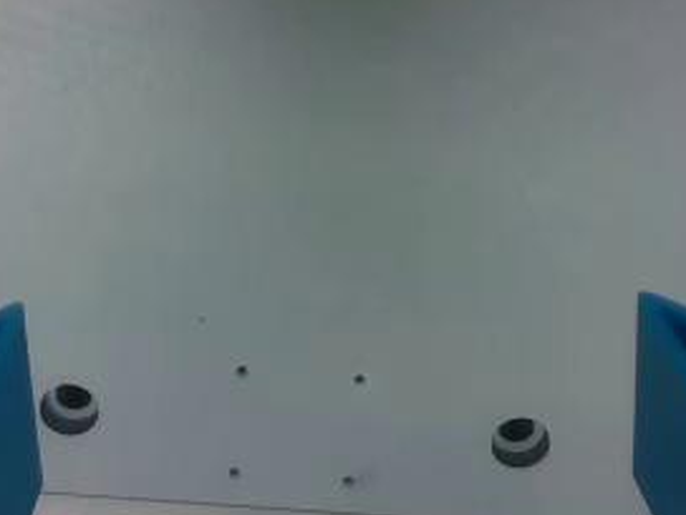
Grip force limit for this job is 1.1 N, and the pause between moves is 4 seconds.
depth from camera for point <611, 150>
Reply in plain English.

The camera is separated from point <611, 150> by 45 cm.

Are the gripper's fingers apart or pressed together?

Wide apart

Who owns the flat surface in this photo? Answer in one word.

Unknown

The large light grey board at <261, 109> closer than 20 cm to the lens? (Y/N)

N

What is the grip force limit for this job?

1.1 N

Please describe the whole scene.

The camera looks down on a plain, light grey, flat surface. Towards the bottom there are four small dark holes and two larger round fittings with dark centres. Part of a blue gripper finger shows at each side of the picture.

